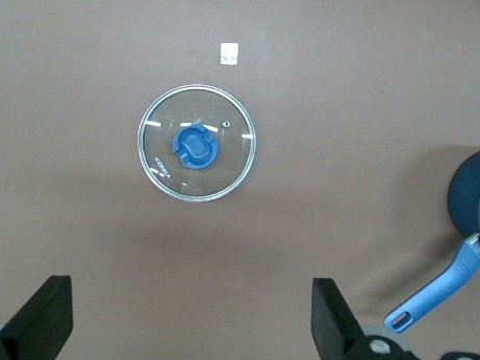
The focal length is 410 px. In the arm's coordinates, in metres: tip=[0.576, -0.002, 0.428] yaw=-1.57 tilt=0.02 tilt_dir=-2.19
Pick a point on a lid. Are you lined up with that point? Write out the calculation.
Lid: at (196, 144)
Going straight down, the gripper lands at: (208, 149)
Offset right in the picture ≈ -0.016 m
Offset up in the picture ≈ 0.008 m
Picture right, in the arm's axes = (cos(yaw), sin(yaw)) = (cos(-1.57), sin(-1.57)) = (0.001, -1.000)
Picture up, in the arm's axes = (-sin(yaw), cos(yaw)) = (1.000, 0.001)
Move = offset right × picture right + offset up × picture up = -0.016 × (0.001, -1.000) + 0.008 × (1.000, 0.001) = (0.008, 0.016) m
Goal = tip + move = (0.576, -0.002) + (0.008, 0.016) = (0.584, 0.014) m
Length of the move = √(0.008² + 0.016²) = 0.018 m
Lined up (within 0.02 m)? 0.018 < 0.02, so yes
